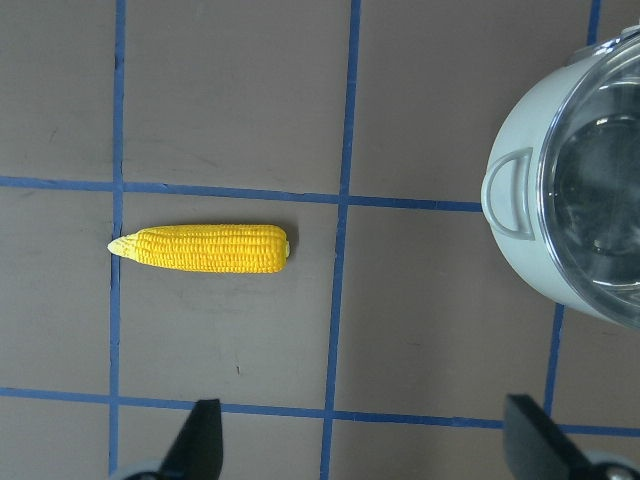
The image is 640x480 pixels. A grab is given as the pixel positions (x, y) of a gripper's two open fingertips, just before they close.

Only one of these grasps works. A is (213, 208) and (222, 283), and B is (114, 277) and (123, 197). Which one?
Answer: A

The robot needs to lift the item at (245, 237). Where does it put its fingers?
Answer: [[200, 214], [201, 277]]

